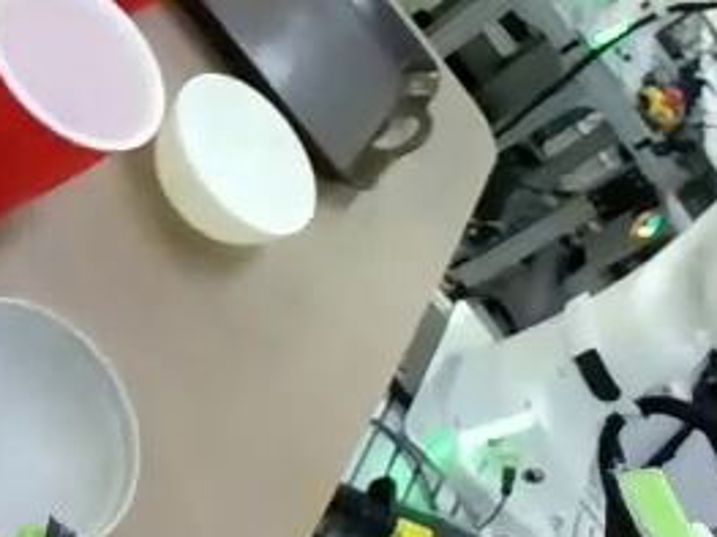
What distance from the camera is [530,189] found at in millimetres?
2796

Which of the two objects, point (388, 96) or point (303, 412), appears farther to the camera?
point (388, 96)

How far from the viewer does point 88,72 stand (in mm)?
423

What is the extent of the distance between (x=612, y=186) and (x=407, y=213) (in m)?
2.045

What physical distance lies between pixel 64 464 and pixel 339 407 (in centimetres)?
23.3

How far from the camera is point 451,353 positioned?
1.023 meters

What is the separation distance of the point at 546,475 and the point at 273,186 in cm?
52.6

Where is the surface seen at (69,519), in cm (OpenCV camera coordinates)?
(-12.4, 11.2, 41.2)

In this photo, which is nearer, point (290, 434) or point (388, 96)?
point (290, 434)

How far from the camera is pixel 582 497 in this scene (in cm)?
101.4

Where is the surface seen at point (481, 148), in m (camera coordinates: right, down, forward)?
(0.125, -0.120, 0.989)

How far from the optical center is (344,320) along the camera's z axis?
0.676 meters

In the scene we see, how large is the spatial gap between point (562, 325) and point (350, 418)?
0.381m

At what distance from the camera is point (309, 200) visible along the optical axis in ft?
2.013

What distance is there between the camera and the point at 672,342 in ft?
2.887

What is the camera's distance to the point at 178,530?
18.91 inches

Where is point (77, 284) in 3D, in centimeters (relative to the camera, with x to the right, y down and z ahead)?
(-14.6, 1.0, 50.1)

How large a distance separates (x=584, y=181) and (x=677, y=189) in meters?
0.280

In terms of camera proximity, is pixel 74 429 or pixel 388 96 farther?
pixel 388 96

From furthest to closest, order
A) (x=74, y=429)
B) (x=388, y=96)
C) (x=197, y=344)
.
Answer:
(x=388, y=96)
(x=197, y=344)
(x=74, y=429)

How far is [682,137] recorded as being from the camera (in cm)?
248.2

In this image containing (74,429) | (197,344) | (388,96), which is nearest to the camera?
(74,429)

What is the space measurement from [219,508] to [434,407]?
480mm
